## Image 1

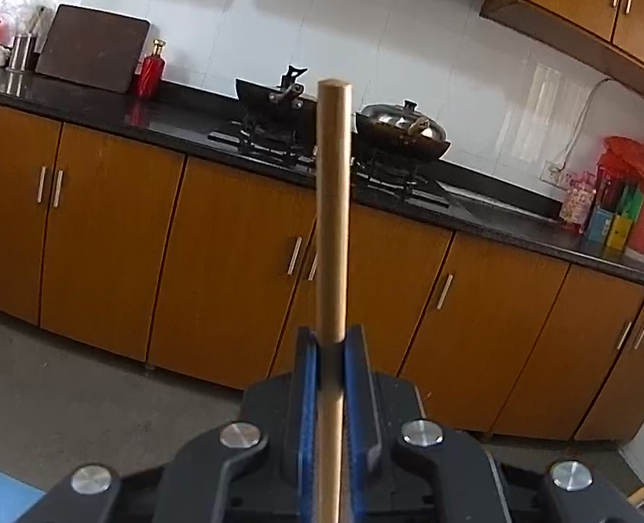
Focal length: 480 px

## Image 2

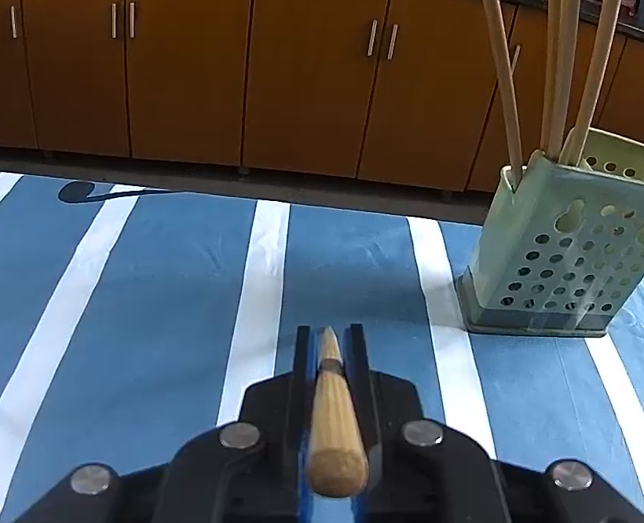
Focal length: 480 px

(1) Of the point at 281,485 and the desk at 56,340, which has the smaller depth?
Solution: point at 281,485
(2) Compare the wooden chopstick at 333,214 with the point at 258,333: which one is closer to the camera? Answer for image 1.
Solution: wooden chopstick at 333,214
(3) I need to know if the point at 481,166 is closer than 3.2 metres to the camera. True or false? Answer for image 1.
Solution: True
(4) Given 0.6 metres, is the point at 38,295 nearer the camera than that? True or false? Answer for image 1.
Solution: False
